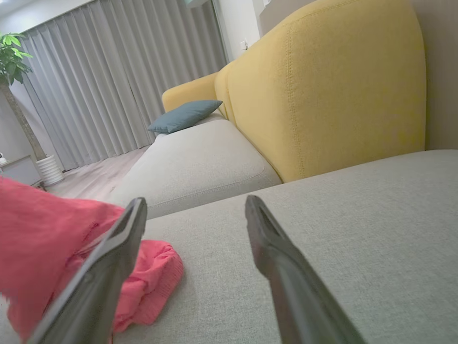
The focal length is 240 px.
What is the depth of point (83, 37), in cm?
332.7
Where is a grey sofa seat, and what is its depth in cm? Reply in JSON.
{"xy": [396, 221], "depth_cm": 27.0}
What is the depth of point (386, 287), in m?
0.20
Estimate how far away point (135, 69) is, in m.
3.45
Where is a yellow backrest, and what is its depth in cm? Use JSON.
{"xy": [325, 90], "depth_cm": 49.0}
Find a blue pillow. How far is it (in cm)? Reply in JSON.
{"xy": [193, 111], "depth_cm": 172.6}
